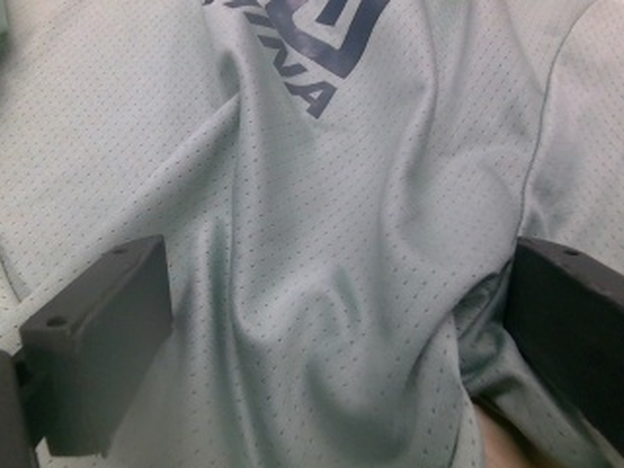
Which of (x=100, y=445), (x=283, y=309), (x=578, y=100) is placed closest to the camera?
(x=100, y=445)

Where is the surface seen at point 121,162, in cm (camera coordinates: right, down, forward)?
(-5.1, -1.9, 11.2)

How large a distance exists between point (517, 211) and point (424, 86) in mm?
43

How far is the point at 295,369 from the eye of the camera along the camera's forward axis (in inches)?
3.24

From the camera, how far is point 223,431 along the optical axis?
8.2cm

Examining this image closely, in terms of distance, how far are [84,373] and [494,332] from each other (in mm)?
76

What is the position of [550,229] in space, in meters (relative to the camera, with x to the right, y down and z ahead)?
(0.054, -0.001, 0.097)

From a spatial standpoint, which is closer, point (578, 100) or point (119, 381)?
point (119, 381)

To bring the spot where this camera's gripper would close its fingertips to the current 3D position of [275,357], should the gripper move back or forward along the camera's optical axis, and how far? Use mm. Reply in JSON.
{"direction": "back", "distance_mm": 30}

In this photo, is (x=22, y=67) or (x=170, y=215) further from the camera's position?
(x=22, y=67)

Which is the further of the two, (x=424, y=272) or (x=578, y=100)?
(x=578, y=100)

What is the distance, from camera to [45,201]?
107 millimetres

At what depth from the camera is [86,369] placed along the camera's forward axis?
0.200ft

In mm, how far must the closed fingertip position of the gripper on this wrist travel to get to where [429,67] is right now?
60

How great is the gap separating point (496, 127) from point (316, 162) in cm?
4.9

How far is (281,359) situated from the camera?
0.082m

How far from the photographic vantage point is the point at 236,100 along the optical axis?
0.110 m

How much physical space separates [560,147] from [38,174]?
138 mm

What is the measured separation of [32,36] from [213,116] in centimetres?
9.2

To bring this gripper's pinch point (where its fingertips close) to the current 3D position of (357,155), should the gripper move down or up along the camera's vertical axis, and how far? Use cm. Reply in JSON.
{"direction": "up", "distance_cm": 2.6}

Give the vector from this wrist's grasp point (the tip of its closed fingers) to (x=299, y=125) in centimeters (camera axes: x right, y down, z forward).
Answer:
(-0.9, -3.6, 0.1)

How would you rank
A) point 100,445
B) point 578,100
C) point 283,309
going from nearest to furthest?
1. point 100,445
2. point 283,309
3. point 578,100

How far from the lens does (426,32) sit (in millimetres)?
127

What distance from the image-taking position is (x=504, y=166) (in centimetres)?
10.4

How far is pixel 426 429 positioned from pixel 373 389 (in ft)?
0.038

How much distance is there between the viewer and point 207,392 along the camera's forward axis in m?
0.084

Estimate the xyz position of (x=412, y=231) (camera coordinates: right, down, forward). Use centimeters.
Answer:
(2.2, -0.1, 9.3)
